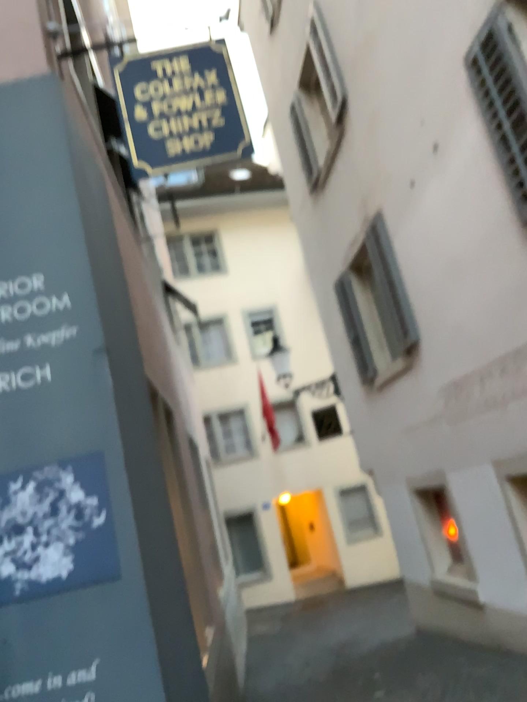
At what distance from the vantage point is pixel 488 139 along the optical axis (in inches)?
169

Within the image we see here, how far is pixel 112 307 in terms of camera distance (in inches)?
116

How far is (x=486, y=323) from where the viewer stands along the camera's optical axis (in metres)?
4.88

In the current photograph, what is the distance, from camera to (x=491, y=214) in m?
4.50

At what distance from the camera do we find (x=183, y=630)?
9.34 feet

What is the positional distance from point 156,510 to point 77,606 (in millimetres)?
625

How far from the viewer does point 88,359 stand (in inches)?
102

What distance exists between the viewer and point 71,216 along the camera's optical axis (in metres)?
2.81

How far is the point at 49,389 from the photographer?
2557 millimetres

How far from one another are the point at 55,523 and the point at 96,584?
0.95 feet

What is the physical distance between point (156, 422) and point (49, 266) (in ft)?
6.98

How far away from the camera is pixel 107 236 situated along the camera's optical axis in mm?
3344

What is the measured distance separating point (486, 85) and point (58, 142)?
2972mm

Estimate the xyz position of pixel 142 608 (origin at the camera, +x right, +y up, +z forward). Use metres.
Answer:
(-0.46, -1.02, 2.28)

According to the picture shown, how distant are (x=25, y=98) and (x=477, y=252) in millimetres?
3470

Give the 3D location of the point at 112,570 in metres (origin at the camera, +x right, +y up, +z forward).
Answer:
(-0.59, -0.89, 2.34)

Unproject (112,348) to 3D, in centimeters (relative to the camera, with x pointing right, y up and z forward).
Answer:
(-68, -2, 270)
